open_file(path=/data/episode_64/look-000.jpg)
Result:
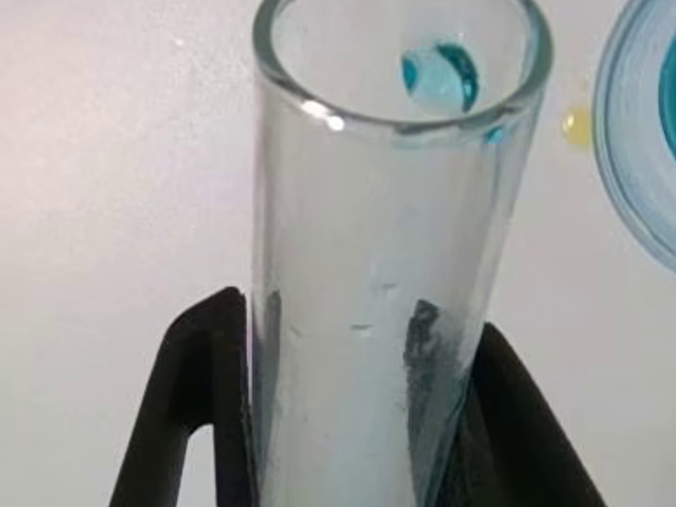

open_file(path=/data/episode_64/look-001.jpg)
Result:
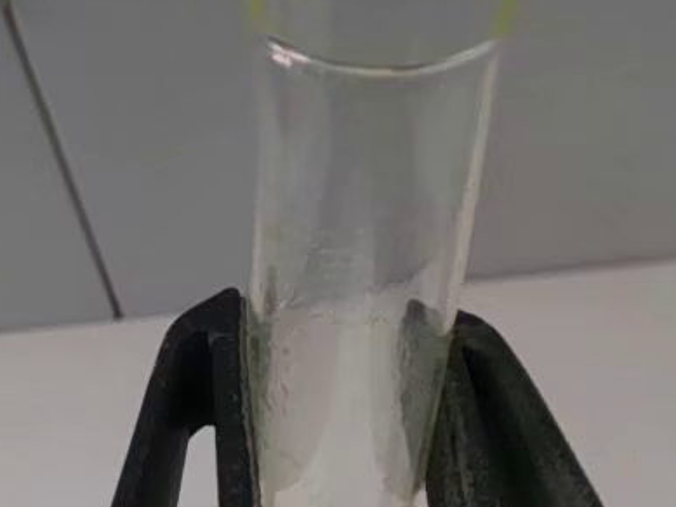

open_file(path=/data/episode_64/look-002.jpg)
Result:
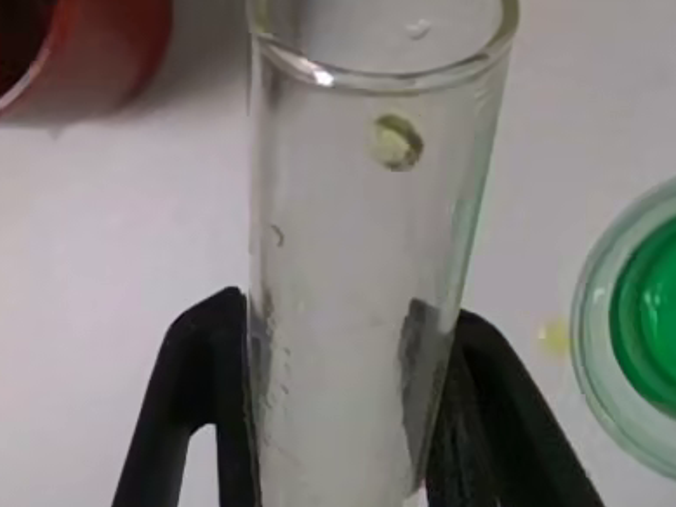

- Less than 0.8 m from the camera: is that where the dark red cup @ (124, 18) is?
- Yes
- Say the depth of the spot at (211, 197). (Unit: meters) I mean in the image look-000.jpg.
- Around 0.345 m
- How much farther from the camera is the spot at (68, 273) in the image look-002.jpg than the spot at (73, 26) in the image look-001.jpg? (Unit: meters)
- 0.059 m
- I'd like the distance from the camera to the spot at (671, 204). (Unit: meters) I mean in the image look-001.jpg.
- Around 0.426 m
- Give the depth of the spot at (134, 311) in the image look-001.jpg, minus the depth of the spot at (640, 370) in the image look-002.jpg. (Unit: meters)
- 0.092 m
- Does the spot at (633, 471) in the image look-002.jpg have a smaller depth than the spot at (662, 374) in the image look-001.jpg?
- Yes
